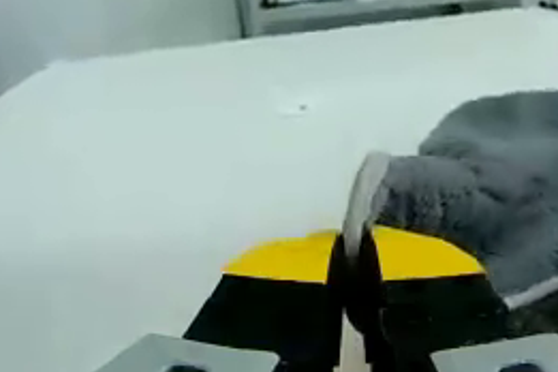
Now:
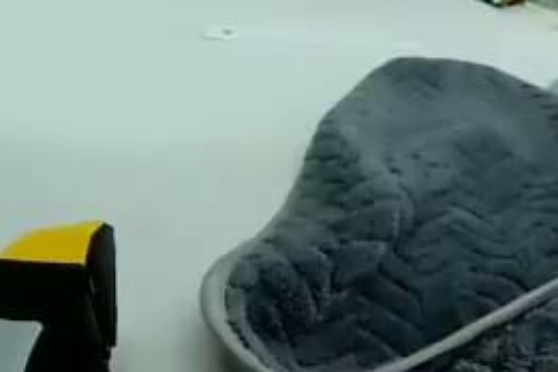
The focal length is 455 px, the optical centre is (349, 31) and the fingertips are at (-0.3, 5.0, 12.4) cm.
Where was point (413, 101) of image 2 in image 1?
[489, 137]
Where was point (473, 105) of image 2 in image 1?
[546, 129]
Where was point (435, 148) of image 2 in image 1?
[514, 175]
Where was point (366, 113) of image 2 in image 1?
[446, 155]
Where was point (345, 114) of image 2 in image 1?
[421, 165]
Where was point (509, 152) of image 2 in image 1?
out of view
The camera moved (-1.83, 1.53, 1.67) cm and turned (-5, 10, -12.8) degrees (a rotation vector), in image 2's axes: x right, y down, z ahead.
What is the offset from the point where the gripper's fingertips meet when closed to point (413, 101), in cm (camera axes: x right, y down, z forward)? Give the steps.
In image 1: (489, 137)
Lens distortion: too large to triangulate
Depth ≈ 32.4 cm
Right of the camera ≈ 4.7 cm
Down from the camera ≈ 5.1 cm
From the fingertips = (right, down, depth) - fingertips = (4.7, 5.1, 32.4) - (-0.3, 5.0, 12.4) = (5.0, 0.1, 20.0) cm
Between the fingers? no
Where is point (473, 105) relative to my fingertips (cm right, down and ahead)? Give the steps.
In image 1: (546, 129)
Lens distortion: too large to triangulate
Depth ≈ 32.8 cm
Right of the camera ≈ 9.3 cm
Down from the camera ≈ 5.6 cm
From the fingertips = (right, down, depth) - fingertips = (9.3, 5.6, 32.8) - (-0.3, 5.0, 12.4) = (9.6, 0.6, 20.4) cm
Between the fingers? no
